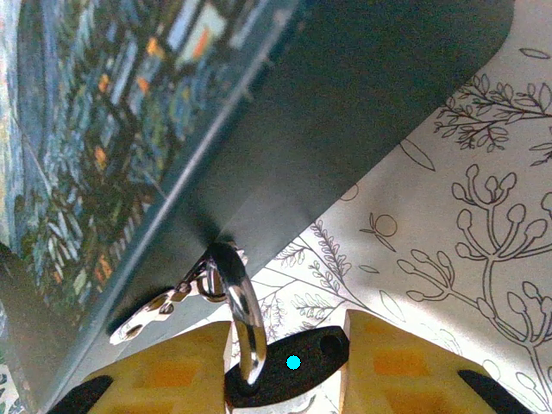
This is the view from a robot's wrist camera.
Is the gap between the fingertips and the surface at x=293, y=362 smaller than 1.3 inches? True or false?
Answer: True
